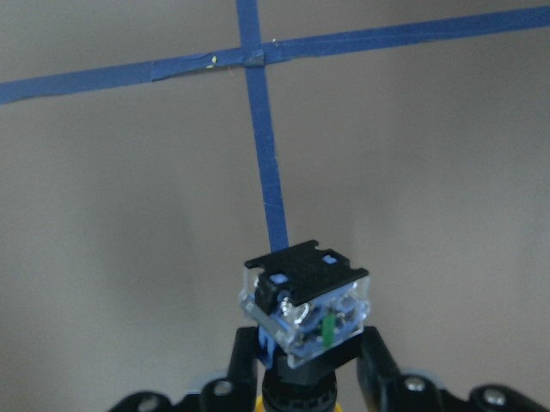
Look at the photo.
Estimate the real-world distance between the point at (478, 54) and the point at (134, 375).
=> roughly 24.8 cm
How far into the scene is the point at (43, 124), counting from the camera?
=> roughly 19.5 cm
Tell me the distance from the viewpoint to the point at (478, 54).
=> roughly 20.0 cm
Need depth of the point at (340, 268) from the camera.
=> roughly 13.4 cm
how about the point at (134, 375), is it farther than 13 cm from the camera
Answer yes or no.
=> yes
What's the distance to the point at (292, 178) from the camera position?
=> roughly 20.5 cm
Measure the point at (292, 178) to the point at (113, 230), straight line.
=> roughly 9.6 cm
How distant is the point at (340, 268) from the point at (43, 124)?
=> roughly 16.1 cm
